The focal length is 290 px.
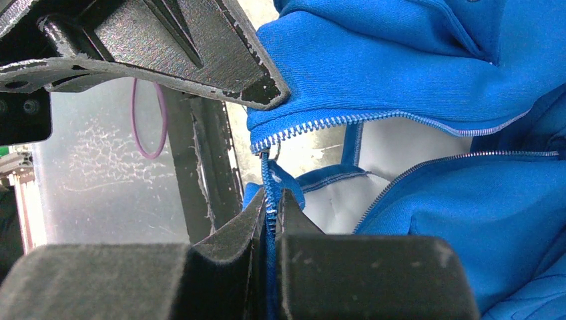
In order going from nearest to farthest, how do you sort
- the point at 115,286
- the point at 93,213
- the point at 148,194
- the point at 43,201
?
1. the point at 115,286
2. the point at 148,194
3. the point at 93,213
4. the point at 43,201

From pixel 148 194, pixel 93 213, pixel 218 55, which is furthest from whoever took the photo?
pixel 93 213

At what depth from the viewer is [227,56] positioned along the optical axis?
112 mm

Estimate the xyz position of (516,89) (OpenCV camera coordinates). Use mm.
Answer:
(105, -32, 132)

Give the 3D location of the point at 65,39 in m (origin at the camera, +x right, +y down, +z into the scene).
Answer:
(-0.084, -0.045, 0.108)

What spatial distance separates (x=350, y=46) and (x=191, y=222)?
0.432 meters

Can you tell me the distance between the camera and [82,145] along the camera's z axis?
57.9 cm

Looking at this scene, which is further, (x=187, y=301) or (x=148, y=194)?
(x=148, y=194)

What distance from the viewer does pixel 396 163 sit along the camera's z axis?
37.4 centimetres

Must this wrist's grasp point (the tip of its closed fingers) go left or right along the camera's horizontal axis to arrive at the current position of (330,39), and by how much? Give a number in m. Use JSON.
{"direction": "right", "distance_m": 0.024}

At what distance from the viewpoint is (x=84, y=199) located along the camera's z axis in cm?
57.8

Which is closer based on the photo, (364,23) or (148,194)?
(364,23)

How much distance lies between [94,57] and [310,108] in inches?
3.45

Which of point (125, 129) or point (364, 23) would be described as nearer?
point (364, 23)

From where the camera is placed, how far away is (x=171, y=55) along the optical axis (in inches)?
4.49

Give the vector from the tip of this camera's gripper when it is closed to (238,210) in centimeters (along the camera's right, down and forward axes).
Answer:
(-7.2, 6.3, 30.7)

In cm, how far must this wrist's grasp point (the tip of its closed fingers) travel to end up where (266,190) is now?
2.1

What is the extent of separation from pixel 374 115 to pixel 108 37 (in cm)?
11.2

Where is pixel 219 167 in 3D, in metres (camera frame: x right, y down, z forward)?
(-0.111, 0.014, 0.468)

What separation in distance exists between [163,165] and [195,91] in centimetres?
42.9

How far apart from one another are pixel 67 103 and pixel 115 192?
225 millimetres

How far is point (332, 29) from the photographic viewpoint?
125mm

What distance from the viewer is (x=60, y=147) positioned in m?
0.603

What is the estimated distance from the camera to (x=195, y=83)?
0.116 meters

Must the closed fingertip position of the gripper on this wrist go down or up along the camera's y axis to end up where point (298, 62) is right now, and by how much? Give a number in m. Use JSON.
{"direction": "up", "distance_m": 0.059}

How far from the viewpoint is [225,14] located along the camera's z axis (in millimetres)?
108

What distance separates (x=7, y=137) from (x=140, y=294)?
188mm
